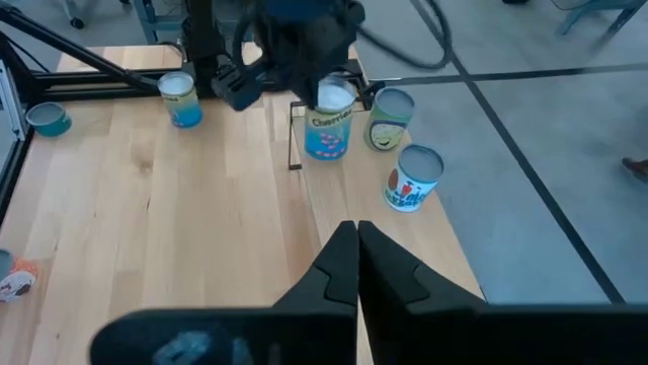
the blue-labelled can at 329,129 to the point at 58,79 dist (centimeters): 66.9
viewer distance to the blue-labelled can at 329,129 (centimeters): 47.2
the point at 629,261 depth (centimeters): 163.7
